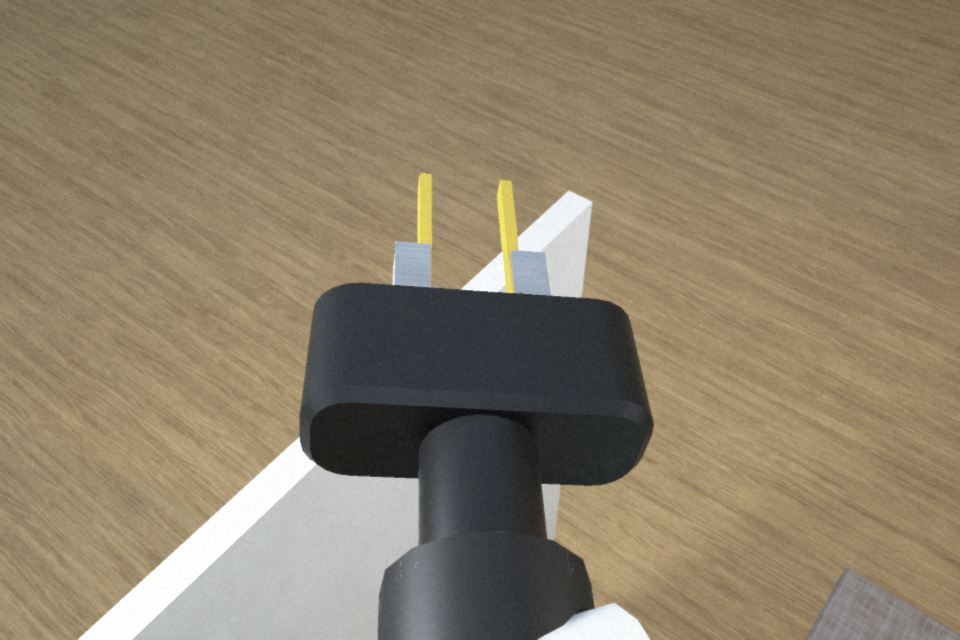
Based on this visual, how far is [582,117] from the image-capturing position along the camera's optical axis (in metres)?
2.158

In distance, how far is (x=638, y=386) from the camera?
0.343 metres

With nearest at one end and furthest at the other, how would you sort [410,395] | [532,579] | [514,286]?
[532,579] < [410,395] < [514,286]

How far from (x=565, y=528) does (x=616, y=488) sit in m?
0.114

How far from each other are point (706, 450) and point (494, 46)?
1315 millimetres

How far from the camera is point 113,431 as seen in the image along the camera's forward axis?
5.103 feet

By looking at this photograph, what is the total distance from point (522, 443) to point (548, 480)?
0.043 meters

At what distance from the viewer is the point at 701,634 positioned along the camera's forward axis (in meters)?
1.308

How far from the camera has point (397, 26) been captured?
2.443 meters

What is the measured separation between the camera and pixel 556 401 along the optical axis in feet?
1.080

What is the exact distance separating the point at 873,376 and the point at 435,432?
4.886ft

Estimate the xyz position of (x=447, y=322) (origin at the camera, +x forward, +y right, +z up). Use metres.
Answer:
(0.349, -0.013, -0.001)

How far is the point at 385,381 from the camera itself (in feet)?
1.061

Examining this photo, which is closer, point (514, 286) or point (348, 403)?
point (348, 403)

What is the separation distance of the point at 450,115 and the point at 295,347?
779 millimetres

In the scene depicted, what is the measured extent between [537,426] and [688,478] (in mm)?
1215

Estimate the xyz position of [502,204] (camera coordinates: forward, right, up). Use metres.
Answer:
(0.444, 0.011, 0.057)

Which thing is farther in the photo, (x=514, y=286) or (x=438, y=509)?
(x=514, y=286)

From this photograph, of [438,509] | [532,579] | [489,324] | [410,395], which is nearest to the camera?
[532,579]

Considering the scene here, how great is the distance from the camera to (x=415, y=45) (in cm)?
237.8

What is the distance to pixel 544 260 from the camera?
411 millimetres

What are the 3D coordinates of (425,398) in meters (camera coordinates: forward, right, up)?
(0.323, -0.020, -0.028)
